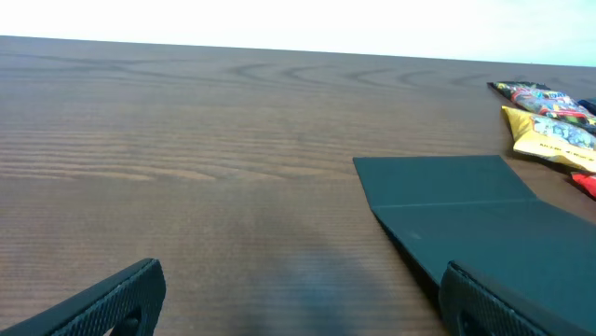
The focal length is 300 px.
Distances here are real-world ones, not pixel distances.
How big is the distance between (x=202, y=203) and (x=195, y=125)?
0.130m

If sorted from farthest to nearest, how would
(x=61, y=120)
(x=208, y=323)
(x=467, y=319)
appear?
(x=61, y=120) > (x=208, y=323) > (x=467, y=319)

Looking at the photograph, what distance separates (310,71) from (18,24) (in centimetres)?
51.2

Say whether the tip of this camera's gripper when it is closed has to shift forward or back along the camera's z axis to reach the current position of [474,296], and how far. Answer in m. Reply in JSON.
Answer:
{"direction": "back", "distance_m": 0.018}

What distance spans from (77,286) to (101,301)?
0.686ft

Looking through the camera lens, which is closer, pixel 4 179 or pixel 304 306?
pixel 304 306

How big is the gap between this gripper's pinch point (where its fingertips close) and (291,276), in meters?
0.161

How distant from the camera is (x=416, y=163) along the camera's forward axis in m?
0.366

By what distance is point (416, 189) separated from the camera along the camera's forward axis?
333 mm

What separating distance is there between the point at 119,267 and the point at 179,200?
7.7 cm

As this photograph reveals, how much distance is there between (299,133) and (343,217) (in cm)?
14.0

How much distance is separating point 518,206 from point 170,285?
352 millimetres

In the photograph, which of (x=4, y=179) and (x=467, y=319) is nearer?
(x=467, y=319)

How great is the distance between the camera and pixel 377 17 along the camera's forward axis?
0.584 metres

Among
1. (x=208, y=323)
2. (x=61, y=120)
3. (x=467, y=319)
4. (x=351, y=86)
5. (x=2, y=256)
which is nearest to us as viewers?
(x=467, y=319)

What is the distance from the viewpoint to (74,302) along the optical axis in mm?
65

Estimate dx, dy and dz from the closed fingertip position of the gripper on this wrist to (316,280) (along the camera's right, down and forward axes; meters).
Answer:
(0.013, 0.058, 0.152)

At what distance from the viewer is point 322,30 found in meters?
0.588

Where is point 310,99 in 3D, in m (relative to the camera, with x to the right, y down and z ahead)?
(0.014, -0.104, 0.454)

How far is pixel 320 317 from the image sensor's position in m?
0.226

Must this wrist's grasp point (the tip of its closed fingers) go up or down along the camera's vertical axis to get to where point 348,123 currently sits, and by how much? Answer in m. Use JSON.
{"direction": "up", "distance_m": 0.095}

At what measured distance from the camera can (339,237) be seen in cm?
28.0

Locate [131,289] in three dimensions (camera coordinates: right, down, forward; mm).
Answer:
(-44, 32, 78)

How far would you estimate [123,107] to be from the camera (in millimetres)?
396

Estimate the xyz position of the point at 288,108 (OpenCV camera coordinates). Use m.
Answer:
(-0.018, -0.085, 0.431)

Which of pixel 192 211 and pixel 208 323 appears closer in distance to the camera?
pixel 208 323

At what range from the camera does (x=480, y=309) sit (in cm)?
7.5
